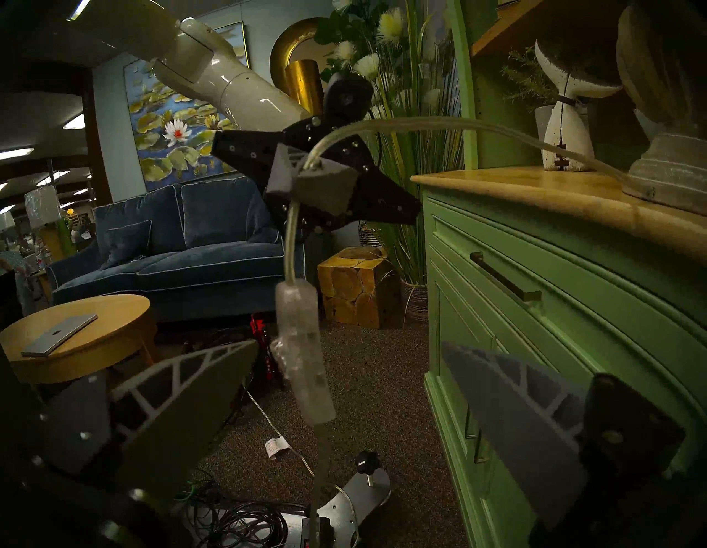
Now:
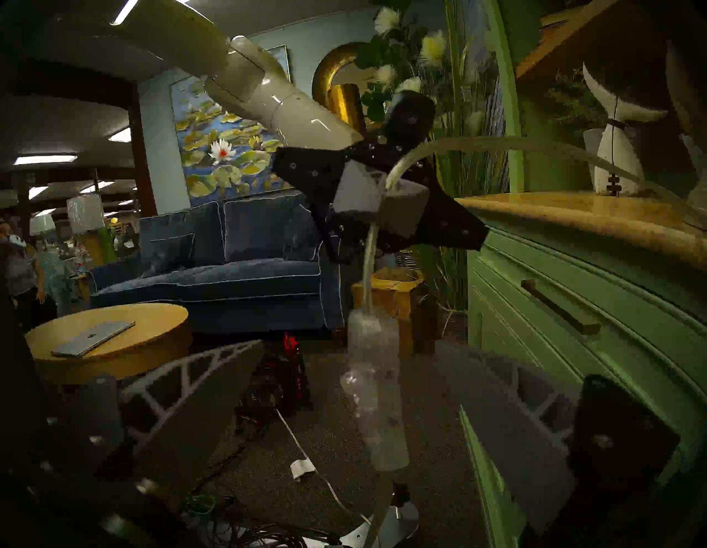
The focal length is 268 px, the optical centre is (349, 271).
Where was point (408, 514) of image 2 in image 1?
[380, 480]
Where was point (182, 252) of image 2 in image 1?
[140, 240]
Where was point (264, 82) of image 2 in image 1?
[213, 62]
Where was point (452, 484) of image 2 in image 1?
[420, 449]
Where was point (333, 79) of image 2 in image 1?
[291, 55]
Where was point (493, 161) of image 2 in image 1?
[451, 140]
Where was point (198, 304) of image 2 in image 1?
[160, 293]
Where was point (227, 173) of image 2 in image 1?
[184, 154]
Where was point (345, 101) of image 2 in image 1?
[303, 77]
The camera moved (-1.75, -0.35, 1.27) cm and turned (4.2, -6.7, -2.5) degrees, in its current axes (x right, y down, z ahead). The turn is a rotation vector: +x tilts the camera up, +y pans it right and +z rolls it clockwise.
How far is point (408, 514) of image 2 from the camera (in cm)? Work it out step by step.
In image 1: (380, 480)
Lens distortion: too large to triangulate
Depth by eye ≈ 55.8 cm
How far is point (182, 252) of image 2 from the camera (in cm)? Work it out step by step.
In image 1: (140, 240)
Lens distortion: too large to triangulate
Depth by eye ≈ 201.7 cm
